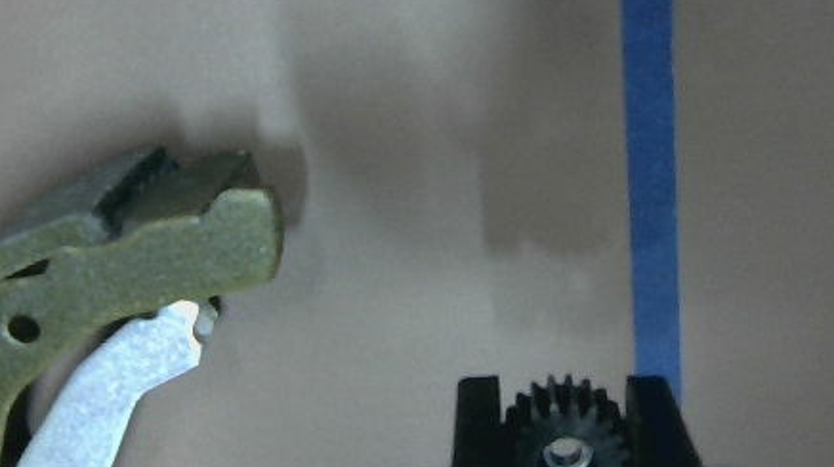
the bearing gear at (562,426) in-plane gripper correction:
Left by 0.1 cm and up by 0.6 cm.
